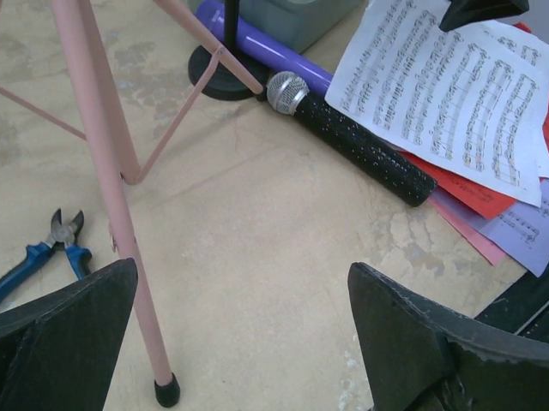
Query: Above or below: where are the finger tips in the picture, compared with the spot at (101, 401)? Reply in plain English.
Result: In the picture, the finger tips are above the spot at (101, 401).
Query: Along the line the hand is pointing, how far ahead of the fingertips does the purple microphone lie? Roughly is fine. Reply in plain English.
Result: The remaining forward travel before the fingers are even with the purple microphone is 15 inches.
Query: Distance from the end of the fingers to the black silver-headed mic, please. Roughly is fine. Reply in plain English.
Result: The straight-line distance between the gripper tips and the black silver-headed mic is 13 inches.
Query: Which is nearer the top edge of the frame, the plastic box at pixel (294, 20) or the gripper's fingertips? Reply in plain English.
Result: The plastic box at pixel (294, 20) is closer to the top edge than the gripper's fingertips.
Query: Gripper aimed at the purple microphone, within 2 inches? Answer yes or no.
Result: no
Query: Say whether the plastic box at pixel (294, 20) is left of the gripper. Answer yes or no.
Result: no
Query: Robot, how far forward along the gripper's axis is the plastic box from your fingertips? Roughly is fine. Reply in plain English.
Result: Only counting the approach direction, the plastic box is forward of the fingertip plane by 15 inches.
